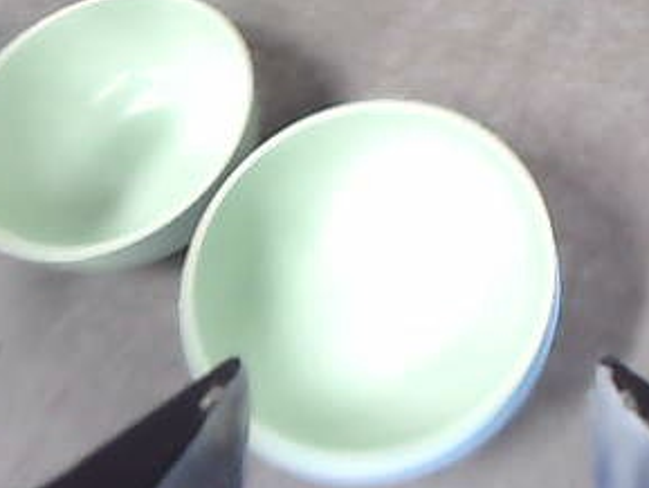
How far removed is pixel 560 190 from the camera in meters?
0.42

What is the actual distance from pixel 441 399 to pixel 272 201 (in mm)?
102

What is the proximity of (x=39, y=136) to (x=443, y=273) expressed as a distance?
0.20m

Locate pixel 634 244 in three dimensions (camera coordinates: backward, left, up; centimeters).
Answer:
(-40.4, -12.6, 0.0)

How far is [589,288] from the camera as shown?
15.86 inches

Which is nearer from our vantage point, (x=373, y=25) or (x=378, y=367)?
(x=378, y=367)

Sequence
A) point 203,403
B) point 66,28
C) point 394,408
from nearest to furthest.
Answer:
1. point 203,403
2. point 394,408
3. point 66,28

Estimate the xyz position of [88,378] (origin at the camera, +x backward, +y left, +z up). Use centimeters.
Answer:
(-45.6, 10.1, -5.8)

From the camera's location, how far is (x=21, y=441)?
1.483 feet

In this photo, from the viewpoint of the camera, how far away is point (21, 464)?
0.45 m

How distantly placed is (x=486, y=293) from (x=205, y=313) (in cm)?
10.9

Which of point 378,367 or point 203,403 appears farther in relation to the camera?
point 378,367

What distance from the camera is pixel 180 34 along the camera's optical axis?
0.47 metres

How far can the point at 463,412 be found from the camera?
353 mm

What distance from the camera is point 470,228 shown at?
1.326 ft

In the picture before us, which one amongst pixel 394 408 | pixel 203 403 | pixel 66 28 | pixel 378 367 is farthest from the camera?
pixel 66 28

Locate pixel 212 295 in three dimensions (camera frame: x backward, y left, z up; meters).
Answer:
(-0.387, 0.042, -0.019)

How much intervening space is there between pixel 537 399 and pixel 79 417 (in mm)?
195

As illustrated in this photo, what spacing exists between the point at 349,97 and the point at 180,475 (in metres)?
0.39

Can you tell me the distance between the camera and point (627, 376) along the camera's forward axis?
0.12 meters

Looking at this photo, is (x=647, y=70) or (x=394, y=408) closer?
(x=394, y=408)

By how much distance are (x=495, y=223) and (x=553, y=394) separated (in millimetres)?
70

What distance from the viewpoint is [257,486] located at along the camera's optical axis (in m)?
0.41
